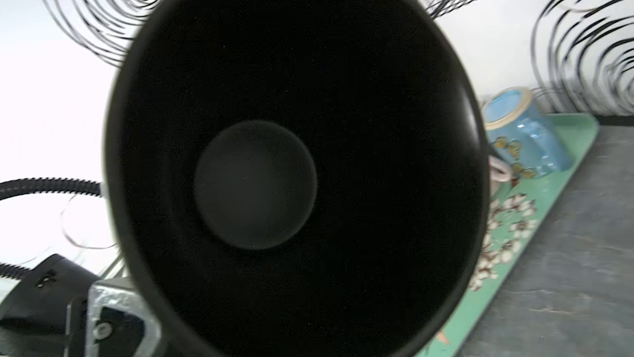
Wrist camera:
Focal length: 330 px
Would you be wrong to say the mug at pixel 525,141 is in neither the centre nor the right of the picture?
Yes.
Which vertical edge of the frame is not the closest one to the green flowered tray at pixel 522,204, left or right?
Left.
